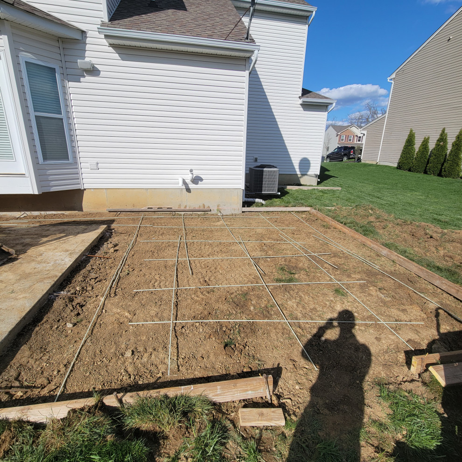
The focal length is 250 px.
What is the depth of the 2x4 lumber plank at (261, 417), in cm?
173.9
